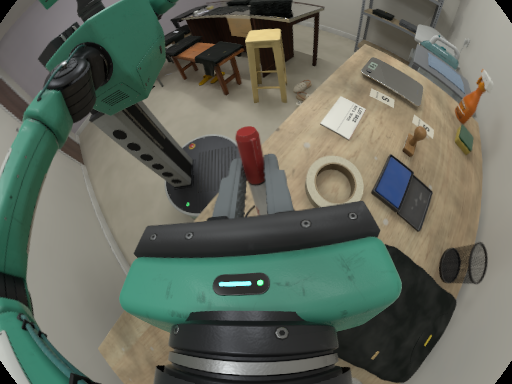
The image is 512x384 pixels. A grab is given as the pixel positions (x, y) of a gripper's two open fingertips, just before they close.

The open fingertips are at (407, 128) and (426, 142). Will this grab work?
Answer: Yes

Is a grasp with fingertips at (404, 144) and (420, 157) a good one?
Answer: No

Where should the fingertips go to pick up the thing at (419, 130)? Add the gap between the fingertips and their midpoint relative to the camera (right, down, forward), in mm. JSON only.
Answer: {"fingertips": [[408, 129], [424, 142]], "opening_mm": 50, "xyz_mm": [369, -129, 296]}

